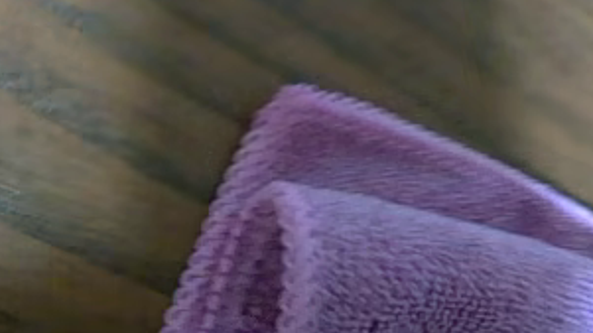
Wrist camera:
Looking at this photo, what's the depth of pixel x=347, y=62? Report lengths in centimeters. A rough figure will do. I'd estimate 11 centimeters.
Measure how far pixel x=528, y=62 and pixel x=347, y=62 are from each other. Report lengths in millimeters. It's about 41 millimeters.
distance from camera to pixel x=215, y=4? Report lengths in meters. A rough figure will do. 0.10 meters from the camera.
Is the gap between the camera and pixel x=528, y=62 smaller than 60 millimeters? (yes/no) no
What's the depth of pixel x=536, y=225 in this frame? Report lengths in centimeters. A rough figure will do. Around 12 centimeters.
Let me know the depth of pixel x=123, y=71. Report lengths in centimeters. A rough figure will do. That's 10 centimeters.
